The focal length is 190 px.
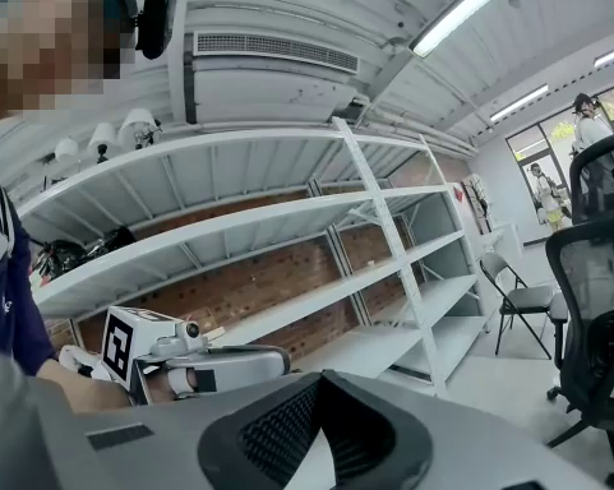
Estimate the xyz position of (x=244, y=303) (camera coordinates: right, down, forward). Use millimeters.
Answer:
(-429, 383, 1235)

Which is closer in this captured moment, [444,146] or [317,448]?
[317,448]

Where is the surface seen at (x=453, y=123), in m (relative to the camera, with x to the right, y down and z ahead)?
(2.405, -2.186, 2.548)

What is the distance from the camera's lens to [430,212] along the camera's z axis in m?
1.725

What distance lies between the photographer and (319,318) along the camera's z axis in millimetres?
1384

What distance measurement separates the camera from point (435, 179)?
155.5 centimetres

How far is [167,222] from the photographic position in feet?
3.887

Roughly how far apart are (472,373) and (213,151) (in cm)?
214.0

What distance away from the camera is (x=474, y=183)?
2.814 metres

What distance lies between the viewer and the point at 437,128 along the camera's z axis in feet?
9.277

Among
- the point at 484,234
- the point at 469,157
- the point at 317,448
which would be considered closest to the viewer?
the point at 317,448

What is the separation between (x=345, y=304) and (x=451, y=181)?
3293 millimetres

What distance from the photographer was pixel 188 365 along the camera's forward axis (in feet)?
0.437

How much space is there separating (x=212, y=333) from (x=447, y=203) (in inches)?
80.66

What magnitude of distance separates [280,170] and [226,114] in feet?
2.410

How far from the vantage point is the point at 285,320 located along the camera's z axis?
67.9 cm

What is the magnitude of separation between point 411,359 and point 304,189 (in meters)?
1.635

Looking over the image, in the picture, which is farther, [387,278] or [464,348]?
[387,278]

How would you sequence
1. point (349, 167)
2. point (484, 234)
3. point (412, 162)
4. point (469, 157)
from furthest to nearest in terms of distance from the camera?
point (469, 157) → point (484, 234) → point (412, 162) → point (349, 167)

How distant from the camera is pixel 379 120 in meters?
2.056

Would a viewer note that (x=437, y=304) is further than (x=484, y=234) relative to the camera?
No

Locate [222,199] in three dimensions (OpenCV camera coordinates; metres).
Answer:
(-0.586, -0.325, 1.308)

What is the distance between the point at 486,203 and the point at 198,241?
4.221m
